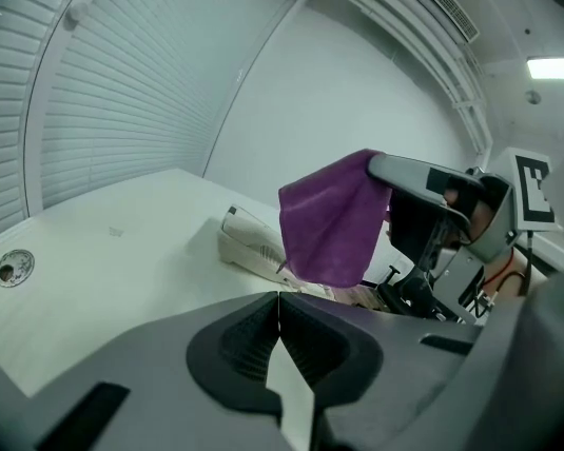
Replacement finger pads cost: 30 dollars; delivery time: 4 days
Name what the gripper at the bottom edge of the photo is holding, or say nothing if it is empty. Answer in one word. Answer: Nothing
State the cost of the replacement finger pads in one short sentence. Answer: The replacement finger pads cost 30 dollars.
Find the distance between the point at (247, 242) and the camera. Answer: approx. 27.3 centimeters
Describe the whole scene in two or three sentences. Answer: A wrist camera looks out over a white tabletop beside a window with closed white blinds. Another robot arm on the right holds up a purple cloth, and a pale box-like object sits on the table behind it. The dark fingers of the camera's own gripper are visible at the bottom.
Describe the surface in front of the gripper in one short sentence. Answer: It is a smooth white tabletop next to a window with blinds.
What's the depth of point (286, 157) in this frame? Answer: approx. 131.9 centimeters
From the camera, how far is the cloth at (330, 220)? Answer: approx. 17.4 centimeters
